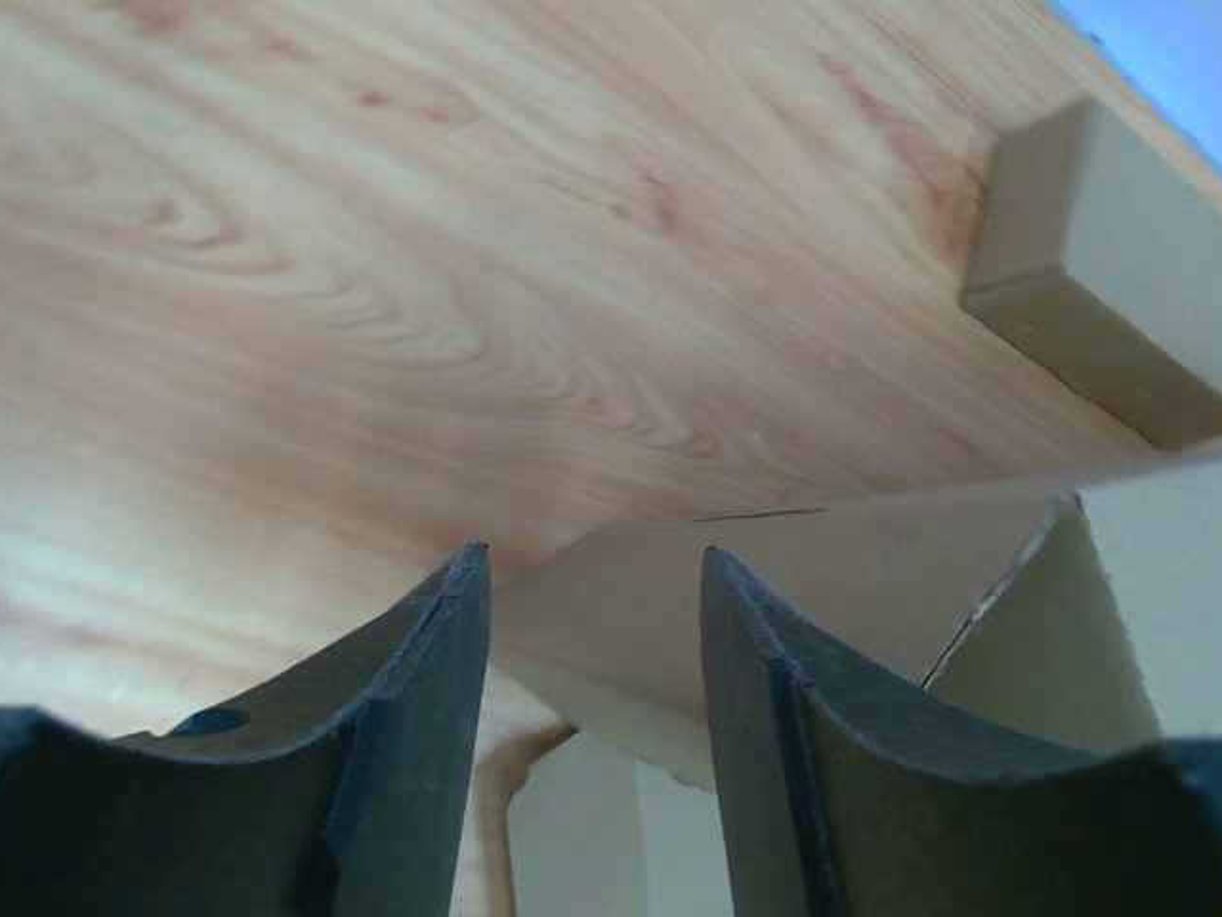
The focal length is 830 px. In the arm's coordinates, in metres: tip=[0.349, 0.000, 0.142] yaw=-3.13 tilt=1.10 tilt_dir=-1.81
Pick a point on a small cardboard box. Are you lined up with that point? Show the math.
Small cardboard box: pixel (1123, 285)
Spot straight below the gripper: (413, 572)
Offset right in the picture ≈ 0.302 m
Offset up in the picture ≈ 0.135 m
Picture right, in the arm's axes = (cos(yaw), sin(yaw)) = (cos(-3.13), sin(-3.13)) = (-1.000, -0.012)
Picture up, in the arm's axes = (-sin(yaw), cos(yaw)) = (0.012, -1.000)
Move = offset right × picture right + offset up × picture up = 0.302 × (-1.000, -0.012) + 0.135 × (0.012, -1.000) = (-0.300, -0.139) m
Goal = tip + move = (0.349, 0.000) + (-0.300, -0.139) = (0.049, -0.139) m
Distance to move = √((-0.300)² + (-0.139)²) = 0.331 m
Lined up (within 0.02 m)? 0.331 ≥ 0.02, so no
